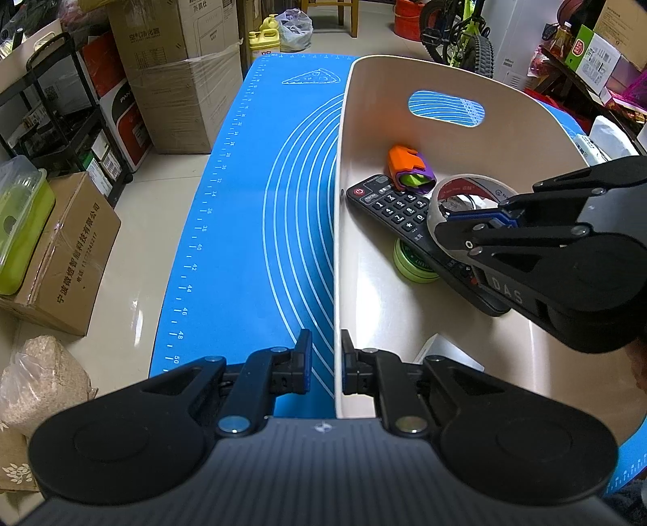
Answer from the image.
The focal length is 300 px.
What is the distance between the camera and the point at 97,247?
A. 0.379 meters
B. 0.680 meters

B.

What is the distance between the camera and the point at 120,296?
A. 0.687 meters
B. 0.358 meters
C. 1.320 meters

A.

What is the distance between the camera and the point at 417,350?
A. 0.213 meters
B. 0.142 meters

A.

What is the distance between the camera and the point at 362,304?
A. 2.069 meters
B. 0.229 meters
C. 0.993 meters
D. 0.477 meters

B.

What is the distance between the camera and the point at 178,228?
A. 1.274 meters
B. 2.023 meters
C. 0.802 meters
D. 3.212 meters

C.

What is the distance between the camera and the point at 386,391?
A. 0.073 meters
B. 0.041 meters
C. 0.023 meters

A.

